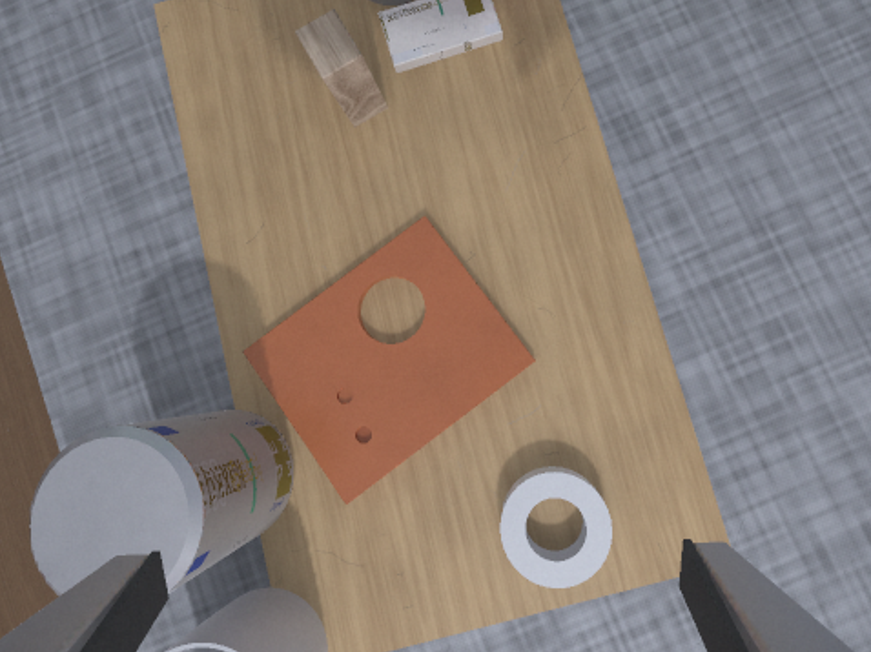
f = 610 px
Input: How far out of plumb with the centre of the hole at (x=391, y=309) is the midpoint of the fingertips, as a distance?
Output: 8.8 cm.
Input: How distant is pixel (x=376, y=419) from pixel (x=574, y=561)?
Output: 13.0 cm.
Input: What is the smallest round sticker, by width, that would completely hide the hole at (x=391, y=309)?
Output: 4.0 cm.
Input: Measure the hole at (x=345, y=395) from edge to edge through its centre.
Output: 0.9 cm.
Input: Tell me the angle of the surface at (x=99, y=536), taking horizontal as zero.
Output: 0°.
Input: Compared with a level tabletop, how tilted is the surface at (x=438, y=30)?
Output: 0°.
